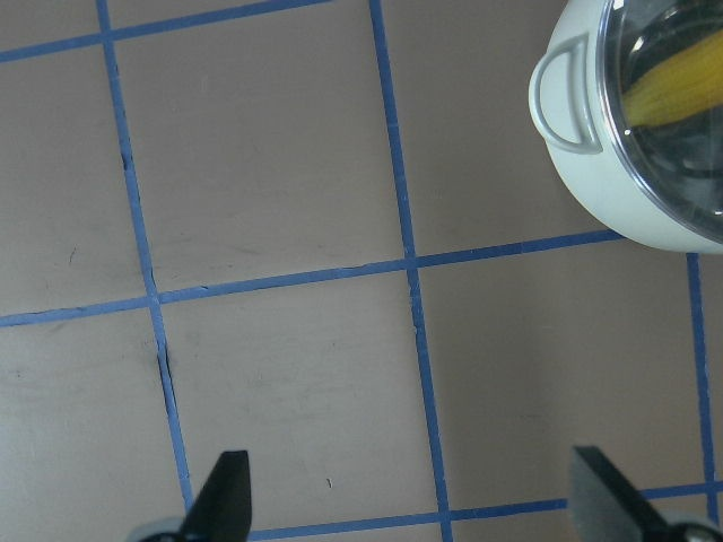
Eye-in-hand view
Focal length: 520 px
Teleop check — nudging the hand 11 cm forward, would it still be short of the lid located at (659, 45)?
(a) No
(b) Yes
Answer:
b
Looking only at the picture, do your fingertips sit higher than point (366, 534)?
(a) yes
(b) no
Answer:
a
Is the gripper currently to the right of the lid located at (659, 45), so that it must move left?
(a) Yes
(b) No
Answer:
b
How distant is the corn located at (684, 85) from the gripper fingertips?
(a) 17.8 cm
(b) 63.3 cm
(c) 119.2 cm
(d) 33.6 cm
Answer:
d
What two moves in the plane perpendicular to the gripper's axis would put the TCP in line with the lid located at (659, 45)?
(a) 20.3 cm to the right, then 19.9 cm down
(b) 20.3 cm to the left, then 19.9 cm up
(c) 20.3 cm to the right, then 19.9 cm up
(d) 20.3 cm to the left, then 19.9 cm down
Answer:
c
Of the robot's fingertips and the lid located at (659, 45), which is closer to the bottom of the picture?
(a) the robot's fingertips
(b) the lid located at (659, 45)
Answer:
a
